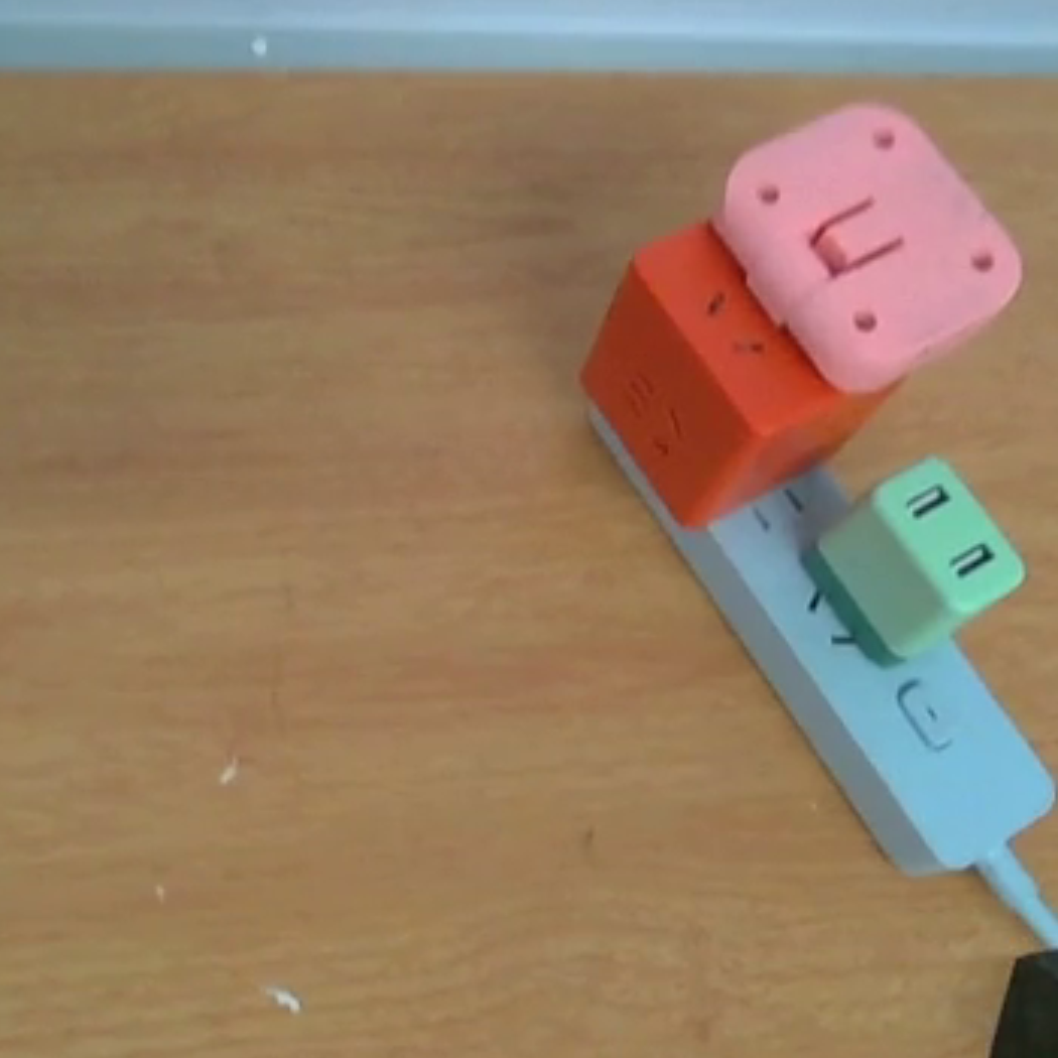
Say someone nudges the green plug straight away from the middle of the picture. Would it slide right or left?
Right.
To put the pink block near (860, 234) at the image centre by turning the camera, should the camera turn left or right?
Right.
